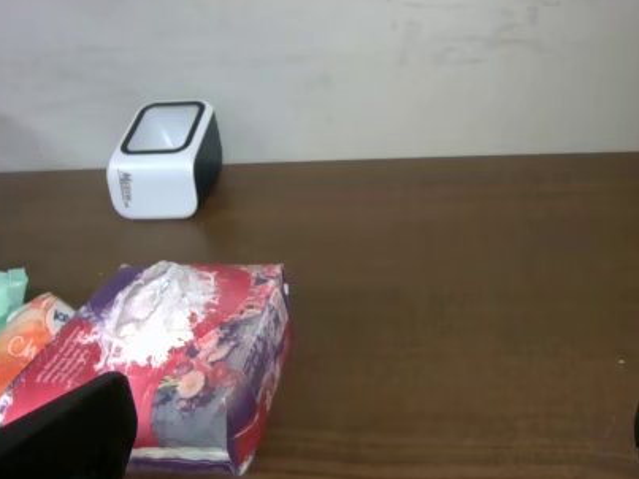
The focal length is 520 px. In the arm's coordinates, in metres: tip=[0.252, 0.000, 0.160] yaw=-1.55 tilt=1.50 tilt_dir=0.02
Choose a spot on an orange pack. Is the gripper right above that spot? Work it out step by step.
Orange pack: at (43, 316)
Where the gripper would land: below the image
Error right in the image ≈ -0.217 m
Error up in the image ≈ 0.179 m
Image right, in the arm's axes = (cos(yaw), sin(yaw)) = (cos(-1.55), sin(-1.55)) = (0.021, -1.000)
Image up, in the arm's axes = (-sin(yaw), cos(yaw)) = (1.000, 0.021)
Move = error right × image right + error up × image up = -0.217 × (0.021, -1.000) + 0.179 × (1.000, 0.021) = (0.174, 0.221) m
Target = tip + move = (0.252, 0.000) + (0.174, 0.221) = (0.426, 0.221) m
Distance to move = √(0.174² + 0.221²) = 0.281 m
Lined up (within 0.02 m)? 0.281 ≥ 0.02, so no
